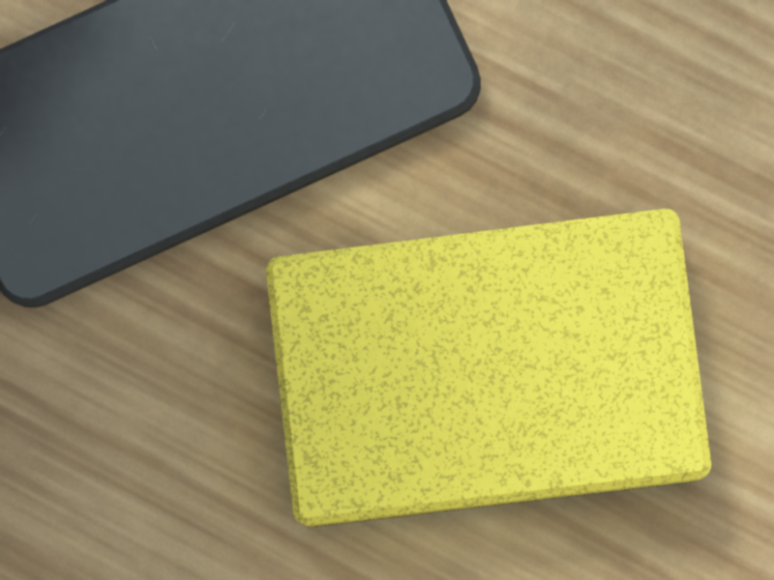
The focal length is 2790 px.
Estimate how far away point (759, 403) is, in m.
0.752
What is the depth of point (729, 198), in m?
0.758
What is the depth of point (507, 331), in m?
0.732
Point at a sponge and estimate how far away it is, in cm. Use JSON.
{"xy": [488, 368], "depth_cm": 73.2}
